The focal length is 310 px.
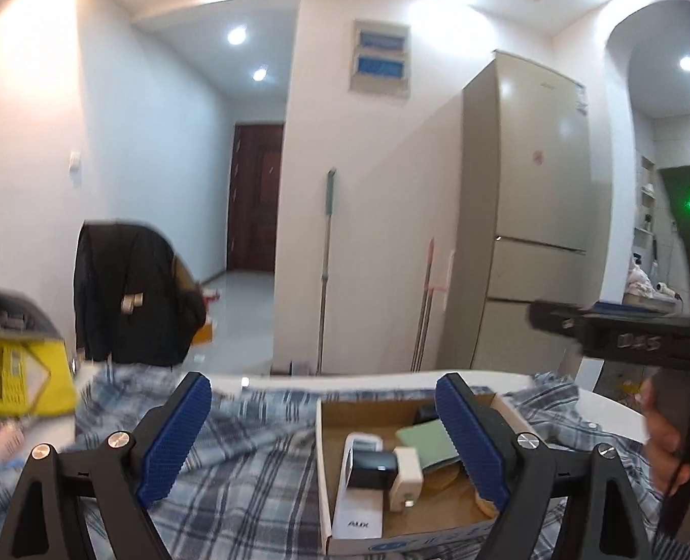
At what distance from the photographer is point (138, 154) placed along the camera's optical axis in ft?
6.229

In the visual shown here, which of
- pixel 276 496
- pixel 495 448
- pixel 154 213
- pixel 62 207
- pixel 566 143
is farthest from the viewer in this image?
pixel 154 213

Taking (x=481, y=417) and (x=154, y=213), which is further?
(x=154, y=213)

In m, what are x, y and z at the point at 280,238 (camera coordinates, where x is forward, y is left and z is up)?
(1.589, 0.334, 0.218)

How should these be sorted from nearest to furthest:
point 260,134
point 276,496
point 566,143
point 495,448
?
point 495,448 → point 276,496 → point 566,143 → point 260,134

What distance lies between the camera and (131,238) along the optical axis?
1.105 metres

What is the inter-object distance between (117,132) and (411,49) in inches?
77.98

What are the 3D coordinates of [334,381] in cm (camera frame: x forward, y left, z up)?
(45.8, 1.5, -15.5)

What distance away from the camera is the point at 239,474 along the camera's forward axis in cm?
24.2

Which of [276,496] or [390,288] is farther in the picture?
[390,288]

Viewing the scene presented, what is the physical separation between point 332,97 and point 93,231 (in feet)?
4.391

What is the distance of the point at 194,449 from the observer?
26.1 cm

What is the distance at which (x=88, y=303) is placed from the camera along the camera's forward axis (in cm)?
100.5

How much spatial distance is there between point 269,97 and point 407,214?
319.6 centimetres

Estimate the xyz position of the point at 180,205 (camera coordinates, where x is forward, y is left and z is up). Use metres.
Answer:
(2.753, 1.629, 0.763)

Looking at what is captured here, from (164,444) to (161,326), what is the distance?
133.5 centimetres

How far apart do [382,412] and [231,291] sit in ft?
11.077

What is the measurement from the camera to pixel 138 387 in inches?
13.01

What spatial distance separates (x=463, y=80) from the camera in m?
1.412

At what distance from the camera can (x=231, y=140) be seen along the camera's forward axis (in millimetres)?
3888

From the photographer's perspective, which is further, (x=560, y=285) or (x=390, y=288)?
(x=390, y=288)

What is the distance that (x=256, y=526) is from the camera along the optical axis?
19.2cm

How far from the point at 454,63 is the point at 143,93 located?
223.0 centimetres
